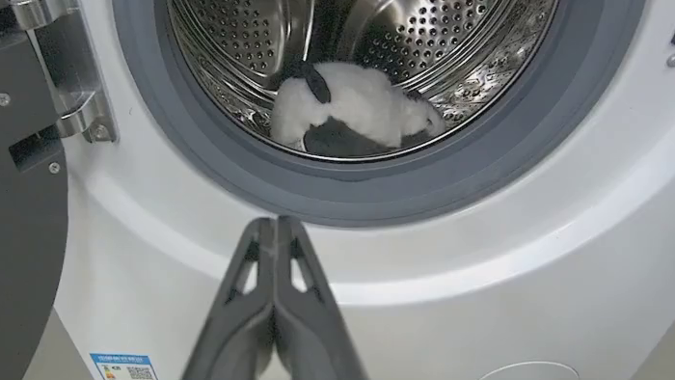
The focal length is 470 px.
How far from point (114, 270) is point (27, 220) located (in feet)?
0.450

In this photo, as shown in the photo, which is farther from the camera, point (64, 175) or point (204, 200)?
point (204, 200)

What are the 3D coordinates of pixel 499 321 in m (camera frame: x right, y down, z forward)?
(0.153, 0.127, 0.464)

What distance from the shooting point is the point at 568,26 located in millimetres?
344

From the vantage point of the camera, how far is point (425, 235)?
42.2 centimetres

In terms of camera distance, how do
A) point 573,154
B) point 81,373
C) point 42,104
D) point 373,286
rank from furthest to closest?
point 81,373 → point 373,286 → point 573,154 → point 42,104

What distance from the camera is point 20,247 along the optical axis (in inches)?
11.35

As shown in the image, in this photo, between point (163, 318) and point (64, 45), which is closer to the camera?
point (64, 45)

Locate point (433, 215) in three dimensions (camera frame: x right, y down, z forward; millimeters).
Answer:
(79, 22, 410)

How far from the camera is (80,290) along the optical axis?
0.431 m

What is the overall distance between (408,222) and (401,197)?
2.5 cm

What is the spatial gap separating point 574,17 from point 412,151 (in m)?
0.177

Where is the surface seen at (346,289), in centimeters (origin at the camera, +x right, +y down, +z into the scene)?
(0.7, 9.6, 45.0)

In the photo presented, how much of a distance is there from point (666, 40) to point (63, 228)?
0.427 metres

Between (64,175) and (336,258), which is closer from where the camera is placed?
(64,175)

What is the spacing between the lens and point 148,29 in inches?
12.06

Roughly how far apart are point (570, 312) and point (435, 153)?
0.644ft

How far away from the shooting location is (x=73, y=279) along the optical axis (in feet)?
1.380

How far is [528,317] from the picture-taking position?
46.1 centimetres

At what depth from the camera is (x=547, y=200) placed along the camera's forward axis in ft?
1.320

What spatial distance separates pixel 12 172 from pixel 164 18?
0.142m

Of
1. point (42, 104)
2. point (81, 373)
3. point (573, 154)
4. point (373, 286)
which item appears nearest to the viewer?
point (42, 104)

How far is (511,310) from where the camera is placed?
1.488 ft
